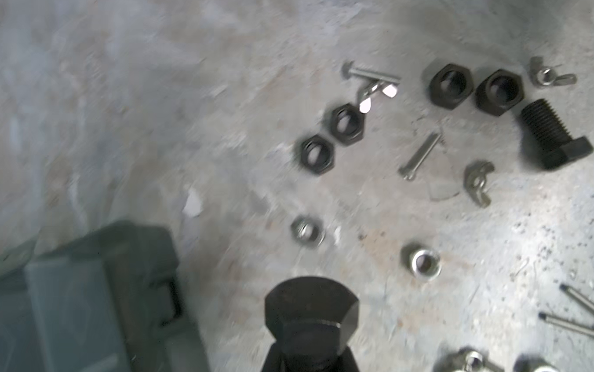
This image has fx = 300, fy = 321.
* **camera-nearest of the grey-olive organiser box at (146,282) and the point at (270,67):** the grey-olive organiser box at (146,282)
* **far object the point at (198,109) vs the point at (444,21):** the point at (198,109)
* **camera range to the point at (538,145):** 17.9 cm
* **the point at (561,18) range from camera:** 18.1 cm
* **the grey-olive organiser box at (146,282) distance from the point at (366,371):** 15.1 cm
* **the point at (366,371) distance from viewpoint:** 19.8 cm
